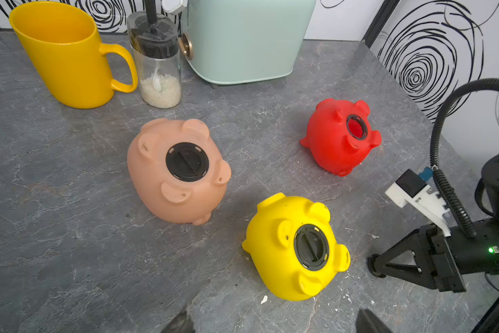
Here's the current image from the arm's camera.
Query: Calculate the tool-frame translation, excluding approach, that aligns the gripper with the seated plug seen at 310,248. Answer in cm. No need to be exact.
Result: 4 cm to the right; 8 cm down.
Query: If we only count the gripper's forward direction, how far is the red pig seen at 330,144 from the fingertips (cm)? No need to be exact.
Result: 29 cm.
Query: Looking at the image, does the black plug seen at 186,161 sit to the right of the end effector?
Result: Nope.
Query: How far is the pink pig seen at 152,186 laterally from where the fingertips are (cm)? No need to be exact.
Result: 12 cm to the left.
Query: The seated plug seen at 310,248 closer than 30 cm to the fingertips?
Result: Yep.
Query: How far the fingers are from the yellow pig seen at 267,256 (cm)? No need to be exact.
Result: 14 cm.
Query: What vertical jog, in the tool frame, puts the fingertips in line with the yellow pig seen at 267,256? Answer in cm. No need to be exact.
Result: 8 cm down.
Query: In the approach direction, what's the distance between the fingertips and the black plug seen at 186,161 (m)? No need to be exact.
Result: 0.17 m.
